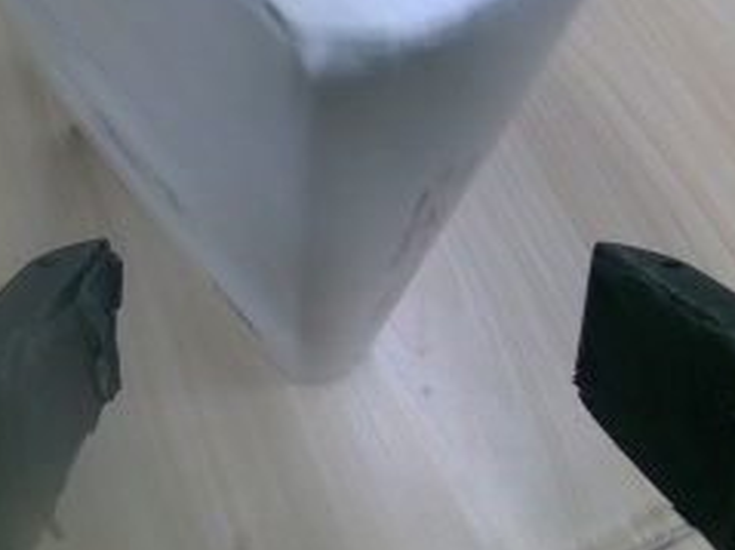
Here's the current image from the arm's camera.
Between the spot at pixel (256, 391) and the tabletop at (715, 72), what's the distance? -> Looks like 24.4 centimeters.
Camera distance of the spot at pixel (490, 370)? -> The camera is 25.9 centimeters from the spot at pixel (490, 370).
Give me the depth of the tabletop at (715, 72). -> Approximately 31.0 centimeters.
